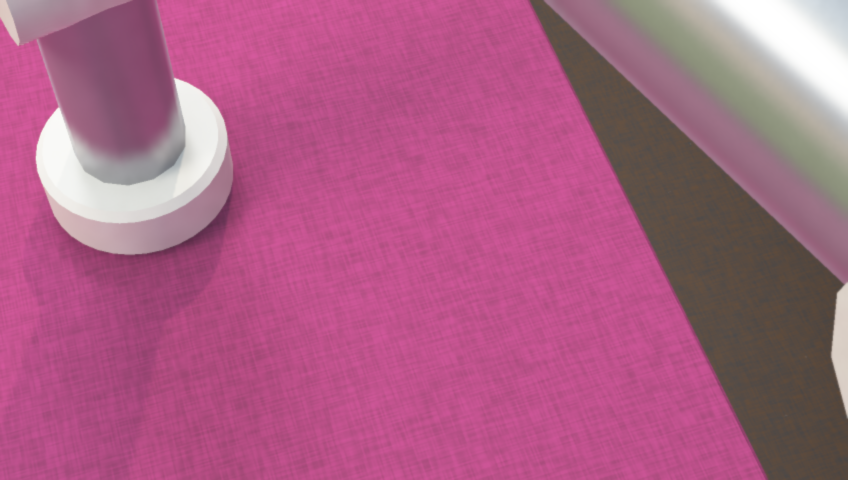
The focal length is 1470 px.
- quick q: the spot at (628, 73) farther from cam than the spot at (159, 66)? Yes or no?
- no
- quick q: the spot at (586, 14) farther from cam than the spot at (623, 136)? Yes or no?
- no
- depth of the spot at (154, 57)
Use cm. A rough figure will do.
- about 67 centimetres
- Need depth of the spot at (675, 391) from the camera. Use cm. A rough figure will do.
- about 69 centimetres
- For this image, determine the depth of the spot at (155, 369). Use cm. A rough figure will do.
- about 70 centimetres
